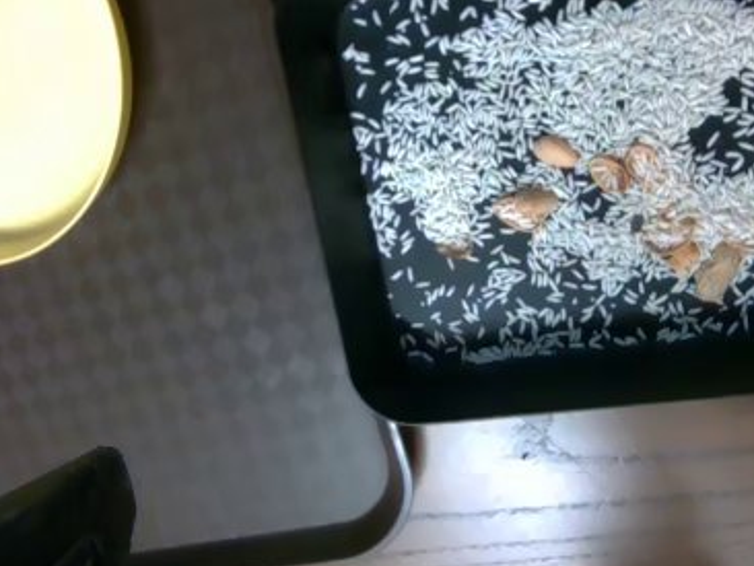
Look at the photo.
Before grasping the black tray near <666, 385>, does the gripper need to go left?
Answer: No.
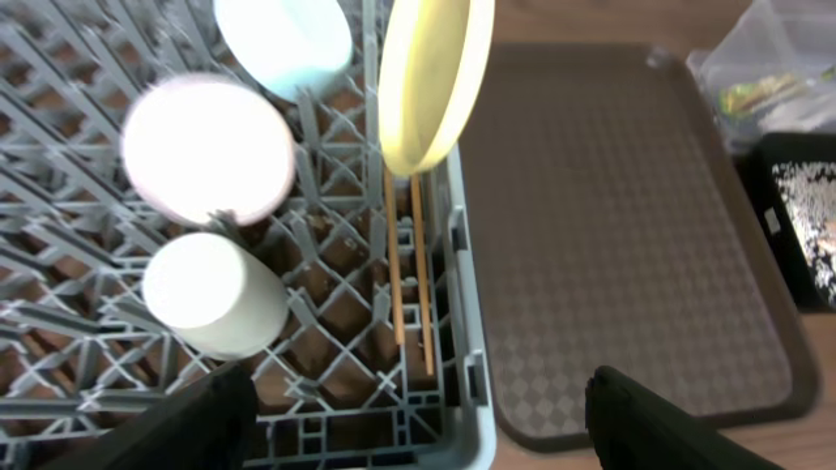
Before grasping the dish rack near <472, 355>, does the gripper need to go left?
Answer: No.
